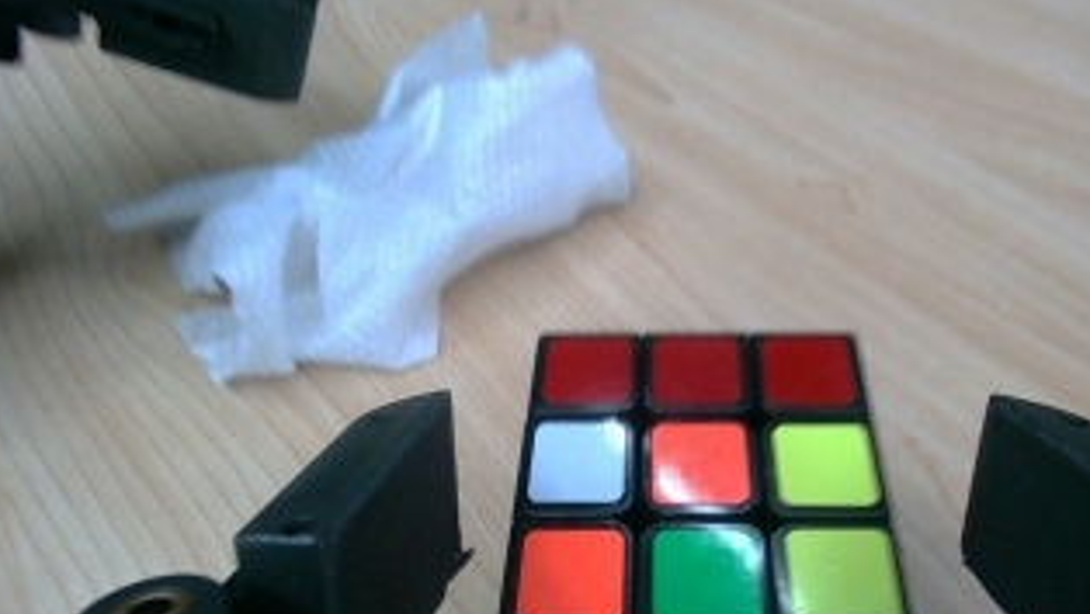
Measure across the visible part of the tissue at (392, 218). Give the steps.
Actual size ≈ 13.6 cm
Edges: (182, 331), (598, 108)
Apparent size = √((598 − 182)² + (331 − 108)²) = 472 px
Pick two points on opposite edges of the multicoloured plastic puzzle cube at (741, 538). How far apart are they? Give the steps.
Actual size ≈ 4.5 cm
Edges: (510, 543), (892, 536)
Apparent size = √((892 − 510)² + (543 − 536)²) = 382 px
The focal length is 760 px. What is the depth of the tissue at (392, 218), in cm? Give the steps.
Depth = focal length × actual size / apparent size = 760 × 13.6 / 472 = 21.9 cm
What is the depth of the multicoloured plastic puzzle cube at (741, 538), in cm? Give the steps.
Depth = focal length × actual size / apparent size = 760 × 4.5 / 382 = 9.0 cm
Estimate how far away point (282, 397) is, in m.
0.200
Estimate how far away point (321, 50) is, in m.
0.311
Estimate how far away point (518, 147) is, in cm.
21.3
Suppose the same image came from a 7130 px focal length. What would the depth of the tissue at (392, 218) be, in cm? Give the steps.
Depth = focal length × actual size / apparent size = 7130 × 13.6 / 472 = 205.4 cm
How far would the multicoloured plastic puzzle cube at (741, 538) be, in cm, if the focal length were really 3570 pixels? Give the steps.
Depth = focal length × actual size / apparent size = 3570 × 4.5 / 382 = 42.1 cm
